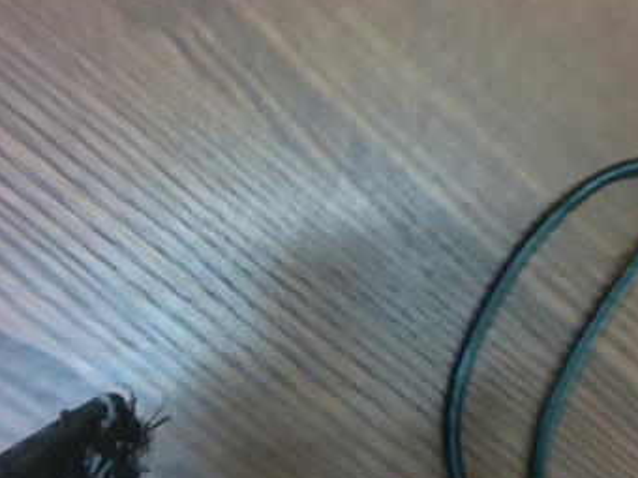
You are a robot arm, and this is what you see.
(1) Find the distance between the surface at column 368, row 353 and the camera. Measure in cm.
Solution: 17 cm
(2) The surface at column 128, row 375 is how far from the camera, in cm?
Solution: 17 cm
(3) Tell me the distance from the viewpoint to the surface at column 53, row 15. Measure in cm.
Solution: 18 cm
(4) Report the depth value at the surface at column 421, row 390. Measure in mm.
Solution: 168 mm
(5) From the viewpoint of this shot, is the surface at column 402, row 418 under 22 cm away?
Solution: yes
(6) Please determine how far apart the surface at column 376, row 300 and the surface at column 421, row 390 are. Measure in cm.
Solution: 3 cm
